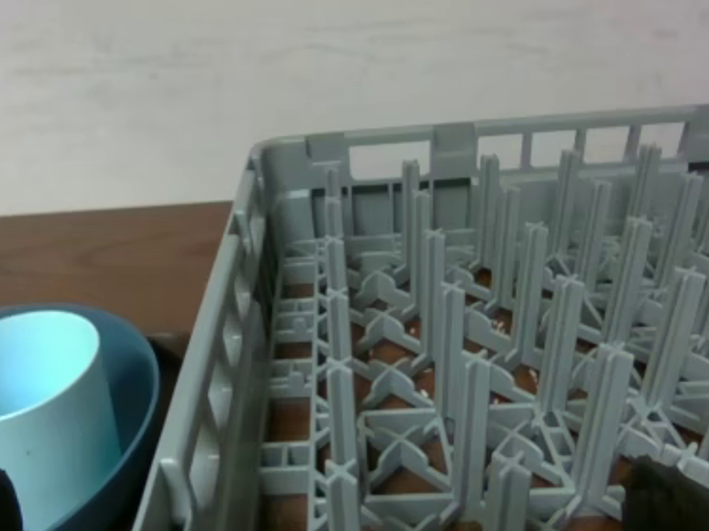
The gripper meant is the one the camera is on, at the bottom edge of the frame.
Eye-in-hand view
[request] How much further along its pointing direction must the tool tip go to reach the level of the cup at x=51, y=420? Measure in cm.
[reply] 13.4 cm.
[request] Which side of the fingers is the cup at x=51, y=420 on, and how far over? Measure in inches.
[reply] Left by 4.2 in.
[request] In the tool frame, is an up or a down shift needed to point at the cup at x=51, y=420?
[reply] Down.
